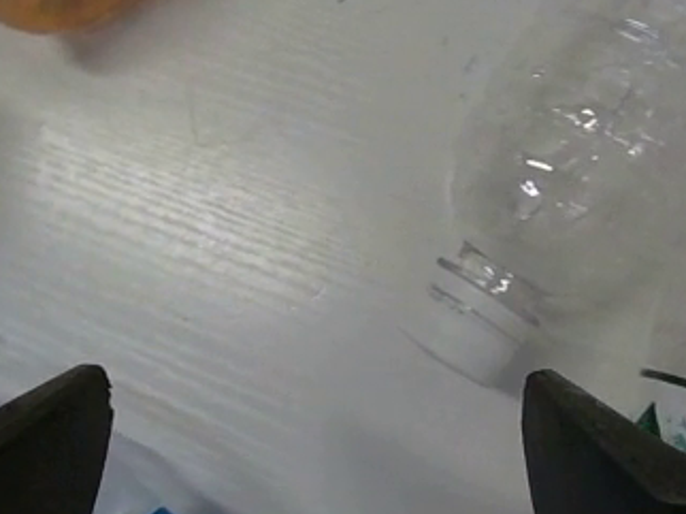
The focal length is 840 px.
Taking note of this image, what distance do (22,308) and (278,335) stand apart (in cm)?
8.8

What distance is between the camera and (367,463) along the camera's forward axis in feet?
0.844

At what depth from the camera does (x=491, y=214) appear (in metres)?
0.215

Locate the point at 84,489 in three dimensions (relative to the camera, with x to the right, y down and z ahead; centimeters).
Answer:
(-4.2, 3.7, 13.4)

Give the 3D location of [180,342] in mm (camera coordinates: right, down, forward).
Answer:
(-53, 28, 270)

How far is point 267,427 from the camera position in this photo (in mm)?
263

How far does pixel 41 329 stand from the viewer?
276 millimetres

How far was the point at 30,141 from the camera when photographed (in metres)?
0.284

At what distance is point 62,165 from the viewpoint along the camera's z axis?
0.924 feet

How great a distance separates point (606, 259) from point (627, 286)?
0.036 metres

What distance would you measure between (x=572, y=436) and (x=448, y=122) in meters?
0.165

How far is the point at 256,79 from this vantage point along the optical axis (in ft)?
0.903

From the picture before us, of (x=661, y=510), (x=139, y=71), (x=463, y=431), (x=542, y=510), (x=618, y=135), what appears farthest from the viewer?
(x=139, y=71)

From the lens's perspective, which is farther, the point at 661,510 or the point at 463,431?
the point at 463,431

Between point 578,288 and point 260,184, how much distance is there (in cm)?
10.7

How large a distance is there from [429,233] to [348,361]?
1.86 inches

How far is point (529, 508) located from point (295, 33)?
16.7 cm

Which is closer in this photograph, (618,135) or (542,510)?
(542,510)

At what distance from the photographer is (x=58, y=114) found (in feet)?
0.931

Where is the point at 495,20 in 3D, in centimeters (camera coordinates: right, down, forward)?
(4.8, -7.5, 26.6)

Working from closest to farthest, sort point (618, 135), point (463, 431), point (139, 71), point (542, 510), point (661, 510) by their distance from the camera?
1. point (661, 510)
2. point (542, 510)
3. point (618, 135)
4. point (463, 431)
5. point (139, 71)

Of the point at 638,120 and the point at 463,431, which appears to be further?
the point at 463,431

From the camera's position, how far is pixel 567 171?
20.8cm
